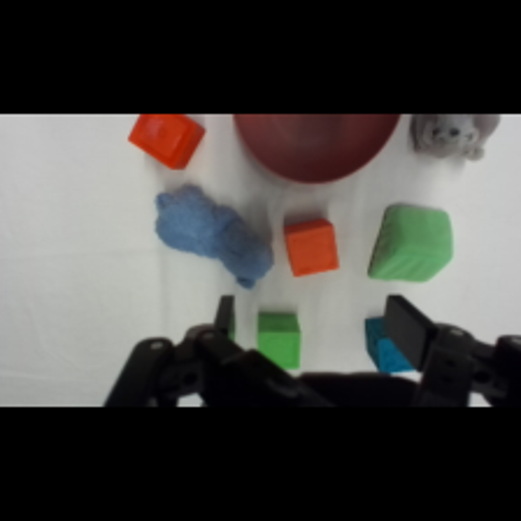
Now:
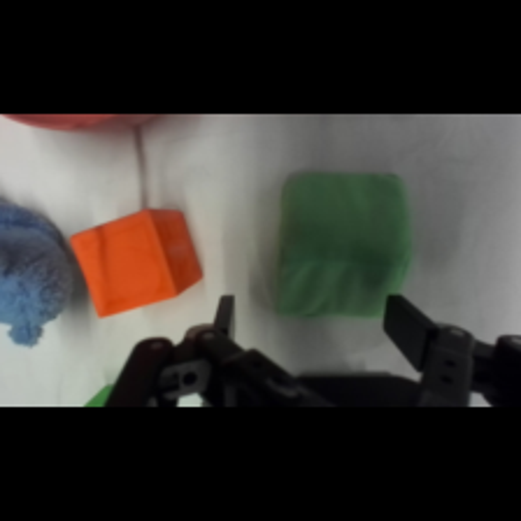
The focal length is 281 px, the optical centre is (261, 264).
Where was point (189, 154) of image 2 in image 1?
[334, 185]
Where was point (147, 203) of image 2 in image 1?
[303, 210]
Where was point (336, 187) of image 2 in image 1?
[419, 218]
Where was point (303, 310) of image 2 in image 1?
[389, 277]
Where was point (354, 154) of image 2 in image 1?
[425, 197]
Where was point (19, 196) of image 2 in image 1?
[219, 196]
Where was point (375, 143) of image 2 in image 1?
[437, 192]
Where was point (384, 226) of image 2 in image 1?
[442, 242]
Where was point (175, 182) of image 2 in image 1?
[323, 200]
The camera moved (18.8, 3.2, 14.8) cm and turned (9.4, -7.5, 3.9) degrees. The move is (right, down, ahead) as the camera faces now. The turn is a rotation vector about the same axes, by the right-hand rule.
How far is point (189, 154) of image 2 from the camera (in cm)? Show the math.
Same point in image 1: (334, 185)
Lens distortion: small
With the camera's turn undone = (334, 185) rotated by (-9.4, 7.5, -3.9) degrees = (368, 225)
Parallax in x = 368 - 189 = 179 px
Pixels from centre = 368 - 261 = 107 px
Depth = (focal length * move right - pixels from centre * move ahead) / parallax = (281 * 18.8 - 107 * 14.8) / 179 = (5282.8 - 1583.6) / 179 = 3699.2 / 179 = 20.7 cm
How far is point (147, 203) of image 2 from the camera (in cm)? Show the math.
Same point in image 1: (303, 210)
Lens distortion: small
With the camera's turn undone = (303, 210) rotated by (-9.4, 7.5, -3.9) degrees = (338, 252)
Parallax in x = 338 - 147 = 191 px
Pixels from centre = 338 - 261 = 77 px
Depth = (focal length * move right - pixels from centre * move ahead) / parallax = (281 * 18.8 - 77 * 14.8) / 191 = (5282.8 - 1139.6) / 191 = 4143.2 / 191 = 21.7 cm
